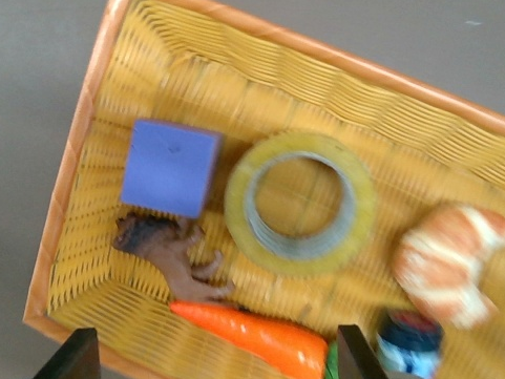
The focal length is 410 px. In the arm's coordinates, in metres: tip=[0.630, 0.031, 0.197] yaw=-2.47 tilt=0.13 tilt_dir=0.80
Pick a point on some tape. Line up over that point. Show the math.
Tape: at (319, 253)
Where the gripper would land: (255, 236)
Error right in the image ≈ 0.049 m
Error up in the image ≈ -0.014 m
Image right, in the arm's axes = (cos(yaw), sin(yaw)) = (cos(-2.47), sin(-2.47)) = (-0.783, -0.622)
Image up, in the arm's axes = (-sin(yaw), cos(yaw)) = (0.622, -0.783)
Move = error right × image right + error up × image up = 0.049 × (-0.783, -0.622) + (-0.014) × (0.622, -0.783) = (-0.047, -0.020) m
Goal = tip + move = (0.630, 0.031) + (-0.047, -0.020) = (0.583, 0.011) m
Distance to move = √((-0.047)² + (-0.020)²) = 0.051 m
Lined up before the move (within 0.02 m)? 0.051 ≥ 0.02, so no
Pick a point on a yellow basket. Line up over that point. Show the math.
Yellow basket: at (182, 57)
Where the gripper would land: (255, 236)
Error right in the image ≈ -0.062 m
Error up in the image ≈ 0.140 m
Image right, in the arm's axes = (cos(yaw), sin(yaw)) = (cos(-2.47), sin(-2.47)) = (-0.783, -0.622)
Image up, in the arm's axes = (-sin(yaw), cos(yaw)) = (0.622, -0.783)
Move = error right × image right + error up × image up = -0.062 × (-0.783, -0.622) + 0.140 × (0.622, -0.783) = (0.136, -0.071) m
Goal = tip + move = (0.630, 0.031) + (0.136, -0.071) = (0.766, -0.040) m
Distance to move = √(0.136² + (-0.071)²) = 0.153 m
Lined up before the move (within 0.02 m)? 0.153 ≥ 0.02, so no
